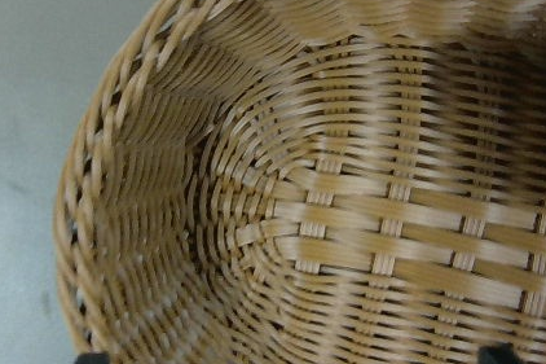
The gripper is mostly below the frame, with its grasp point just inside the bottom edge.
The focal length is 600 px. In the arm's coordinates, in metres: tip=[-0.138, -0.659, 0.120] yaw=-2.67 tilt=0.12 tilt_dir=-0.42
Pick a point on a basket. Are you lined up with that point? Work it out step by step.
Basket: at (308, 216)
Spot straight below the gripper: (292, 271)
Error right in the image ≈ 0.008 m
Error up in the image ≈ 0.025 m
Image right, in the arm's axes = (cos(yaw), sin(yaw)) = (cos(-2.67), sin(-2.67)) = (-0.891, -0.454)
Image up, in the arm's axes = (-sin(yaw), cos(yaw)) = (0.454, -0.891)
Move = error right × image right + error up × image up = 0.008 × (-0.891, -0.454) + 0.025 × (0.454, -0.891) = (0.004, -0.026) m
Goal = tip + move = (-0.138, -0.659) + (0.004, -0.026) = (-0.134, -0.685) m
Length of the move = √(0.004² + (-0.026)²) = 0.026 m
Lined up (within 0.02 m)? 0.026 ≥ 0.02, so no
